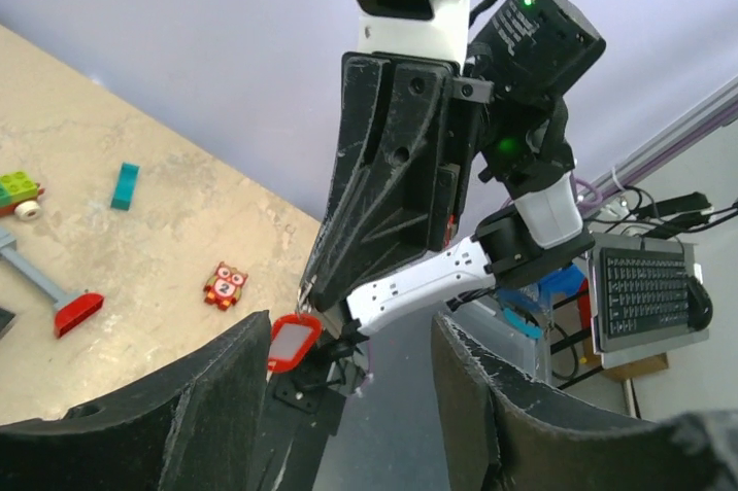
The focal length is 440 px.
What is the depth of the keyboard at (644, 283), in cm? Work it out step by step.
Actual size ≈ 12.8 cm
Edges: (643, 250), (646, 330)
Apparent size = √((646 - 643)² + (330 - 250)²) = 80 px
Distance = focal length · actual size / apparent size = 440 · 12.8 / 80 = 70.4 cm
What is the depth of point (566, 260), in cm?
51.6
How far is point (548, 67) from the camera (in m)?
0.262
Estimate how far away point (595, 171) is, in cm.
71.7
